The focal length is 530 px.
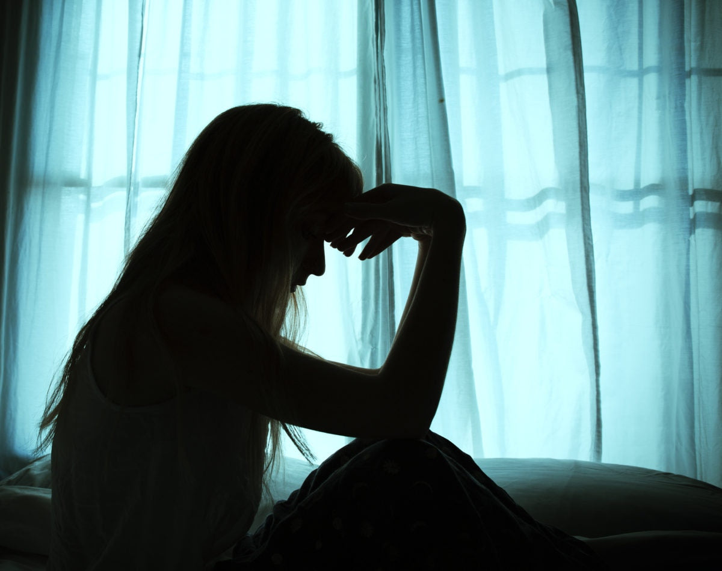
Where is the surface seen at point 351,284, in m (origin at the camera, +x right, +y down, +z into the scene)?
(-0.03, 0.00, 1.67)

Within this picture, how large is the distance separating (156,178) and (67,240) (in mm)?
392

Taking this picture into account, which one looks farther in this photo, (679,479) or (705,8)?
(705,8)

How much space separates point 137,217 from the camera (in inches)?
71.0

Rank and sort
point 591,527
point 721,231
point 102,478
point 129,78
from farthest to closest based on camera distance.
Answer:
point 129,78
point 721,231
point 591,527
point 102,478

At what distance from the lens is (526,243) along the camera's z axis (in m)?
1.61

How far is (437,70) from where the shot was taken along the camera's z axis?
161 cm

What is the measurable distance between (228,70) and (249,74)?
80mm

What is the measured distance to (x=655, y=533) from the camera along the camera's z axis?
748 millimetres

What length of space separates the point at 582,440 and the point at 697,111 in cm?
103

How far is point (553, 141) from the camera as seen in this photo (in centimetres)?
159

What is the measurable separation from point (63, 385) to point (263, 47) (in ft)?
4.52

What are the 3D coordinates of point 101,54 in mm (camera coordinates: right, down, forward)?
(-920, -820, 1867)

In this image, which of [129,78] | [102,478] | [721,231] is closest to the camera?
[102,478]

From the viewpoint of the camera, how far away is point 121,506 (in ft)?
2.04

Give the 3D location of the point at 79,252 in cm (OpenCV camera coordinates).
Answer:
(-100, -12, 186)

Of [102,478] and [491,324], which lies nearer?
[102,478]

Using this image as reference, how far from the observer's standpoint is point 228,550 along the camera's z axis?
73cm

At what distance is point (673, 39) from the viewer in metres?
1.56

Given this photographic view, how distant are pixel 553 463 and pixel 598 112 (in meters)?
1.06

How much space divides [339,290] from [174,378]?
3.58ft

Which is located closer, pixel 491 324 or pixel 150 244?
pixel 150 244

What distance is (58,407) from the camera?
2.27 ft
